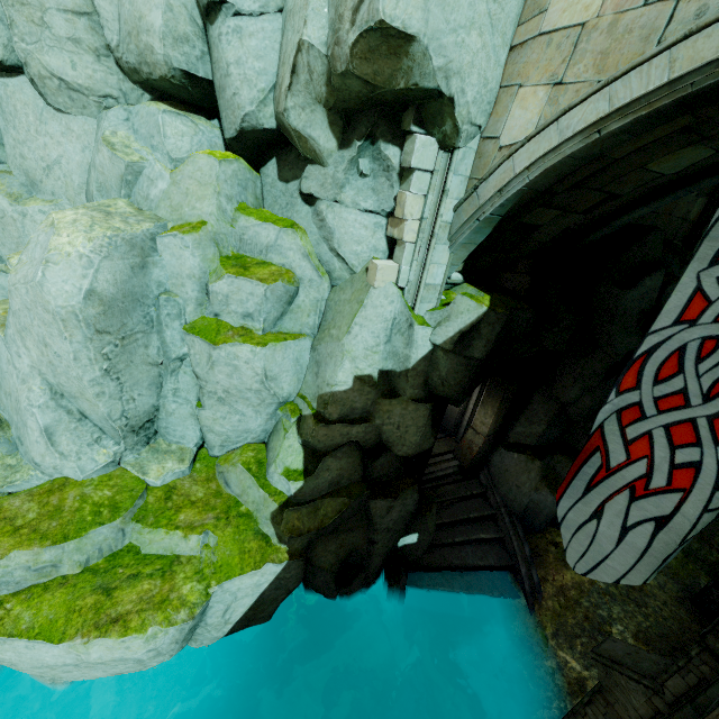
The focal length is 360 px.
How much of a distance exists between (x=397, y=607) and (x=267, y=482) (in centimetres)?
525

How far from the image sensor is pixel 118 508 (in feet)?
23.4

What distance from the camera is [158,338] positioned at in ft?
25.4

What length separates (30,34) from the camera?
715 centimetres

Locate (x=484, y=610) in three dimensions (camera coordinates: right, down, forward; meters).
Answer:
(3.47, 6.95, 9.95)

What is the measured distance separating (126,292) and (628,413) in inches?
325

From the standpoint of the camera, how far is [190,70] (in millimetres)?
6961

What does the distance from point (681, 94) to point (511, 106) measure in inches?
92.4

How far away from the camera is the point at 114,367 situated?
695 centimetres

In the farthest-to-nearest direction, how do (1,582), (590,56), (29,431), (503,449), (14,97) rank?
(503,449)
(14,97)
(29,431)
(1,582)
(590,56)

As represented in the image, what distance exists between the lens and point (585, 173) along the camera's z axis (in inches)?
222

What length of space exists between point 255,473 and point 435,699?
6.67 m

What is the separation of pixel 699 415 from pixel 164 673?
10936mm

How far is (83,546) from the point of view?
6.71 m

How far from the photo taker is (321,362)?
7.89 metres

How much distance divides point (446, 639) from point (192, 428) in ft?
27.9

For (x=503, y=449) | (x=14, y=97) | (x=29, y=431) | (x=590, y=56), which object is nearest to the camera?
(x=590, y=56)

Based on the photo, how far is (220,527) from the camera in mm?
7523

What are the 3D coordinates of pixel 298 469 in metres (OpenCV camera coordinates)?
(-1.35, 2.42, 7.95)

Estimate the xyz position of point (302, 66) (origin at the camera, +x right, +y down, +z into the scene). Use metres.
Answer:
(-0.90, -4.63, 5.68)

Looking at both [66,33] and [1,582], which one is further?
[66,33]

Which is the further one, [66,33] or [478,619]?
[478,619]

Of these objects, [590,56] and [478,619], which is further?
[478,619]
